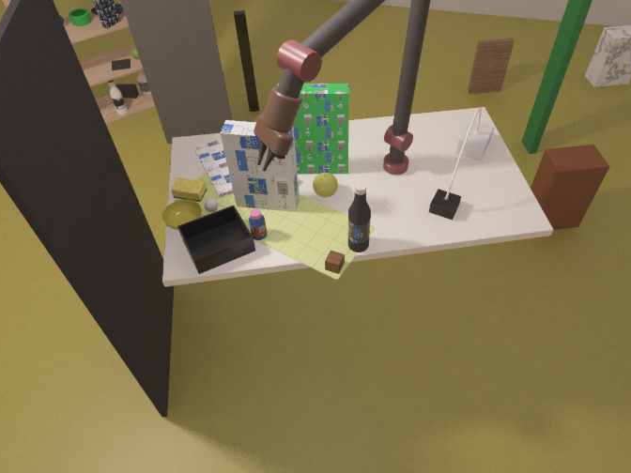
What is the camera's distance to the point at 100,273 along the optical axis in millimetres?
1544

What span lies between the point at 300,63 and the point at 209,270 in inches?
25.79

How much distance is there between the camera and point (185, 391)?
2112 mm

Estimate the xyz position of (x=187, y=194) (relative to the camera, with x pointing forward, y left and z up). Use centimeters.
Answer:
(160.5, 38.3, 12.6)

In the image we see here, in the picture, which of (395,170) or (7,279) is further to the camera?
(7,279)

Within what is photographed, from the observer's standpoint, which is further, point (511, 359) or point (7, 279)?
point (7, 279)

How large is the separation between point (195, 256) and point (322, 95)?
56.9 centimetres

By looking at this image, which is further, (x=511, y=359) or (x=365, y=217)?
(x=511, y=359)

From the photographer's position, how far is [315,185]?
61.96 inches

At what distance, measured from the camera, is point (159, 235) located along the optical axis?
104.41 inches

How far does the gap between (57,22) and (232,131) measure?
1.875 ft

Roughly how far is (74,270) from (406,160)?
1.00 meters

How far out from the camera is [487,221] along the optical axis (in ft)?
4.99

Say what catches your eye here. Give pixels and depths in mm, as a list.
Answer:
- bin [216,237]: 1518 mm
- bottle [359,220]: 1362 mm
- box [250,175]: 1489 mm

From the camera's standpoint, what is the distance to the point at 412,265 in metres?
2.46

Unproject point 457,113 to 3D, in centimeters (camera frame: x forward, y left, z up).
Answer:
(186.3, -51.5, 44.8)

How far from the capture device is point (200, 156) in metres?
1.73

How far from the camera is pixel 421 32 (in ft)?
4.37
